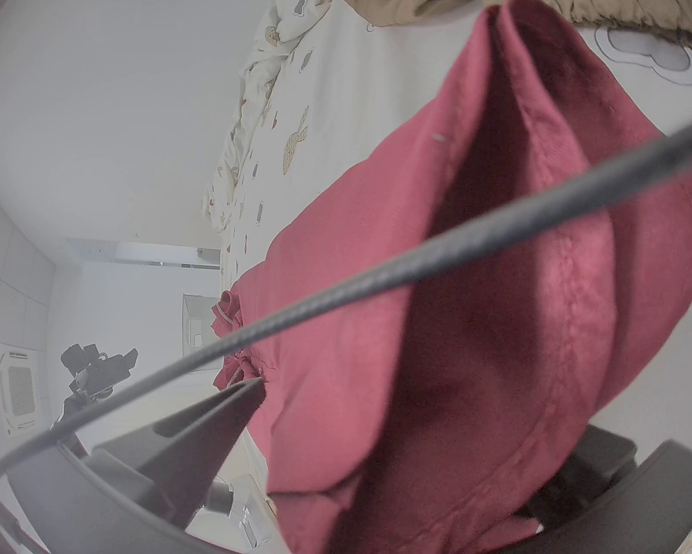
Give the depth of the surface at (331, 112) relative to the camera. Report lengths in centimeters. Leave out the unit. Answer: 16.6
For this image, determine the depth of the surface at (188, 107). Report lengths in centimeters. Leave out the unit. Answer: 82.9
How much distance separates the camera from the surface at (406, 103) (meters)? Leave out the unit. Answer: 0.095
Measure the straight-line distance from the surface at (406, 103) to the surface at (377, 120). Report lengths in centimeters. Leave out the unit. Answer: 2.3
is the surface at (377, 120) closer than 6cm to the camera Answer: No
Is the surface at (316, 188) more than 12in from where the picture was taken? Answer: No
